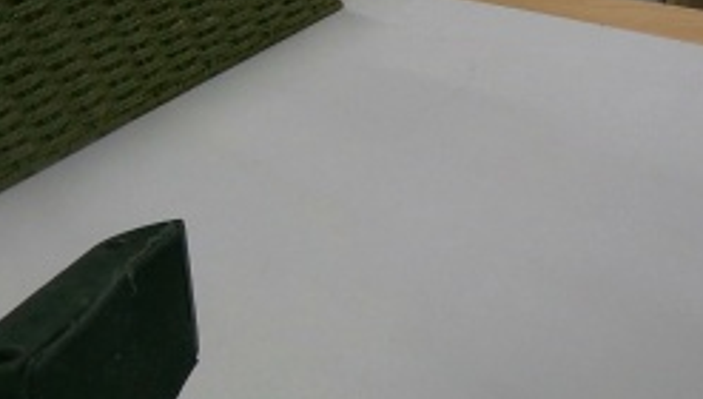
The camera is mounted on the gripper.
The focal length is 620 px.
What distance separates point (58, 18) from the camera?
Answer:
approx. 41.0 cm
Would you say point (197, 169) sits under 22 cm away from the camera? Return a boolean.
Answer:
false
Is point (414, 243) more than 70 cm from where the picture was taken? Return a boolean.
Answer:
false
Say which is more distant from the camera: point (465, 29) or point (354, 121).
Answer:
point (465, 29)
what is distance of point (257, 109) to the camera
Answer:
approx. 44.0 cm
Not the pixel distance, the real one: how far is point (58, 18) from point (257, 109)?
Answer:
approx. 13.3 cm
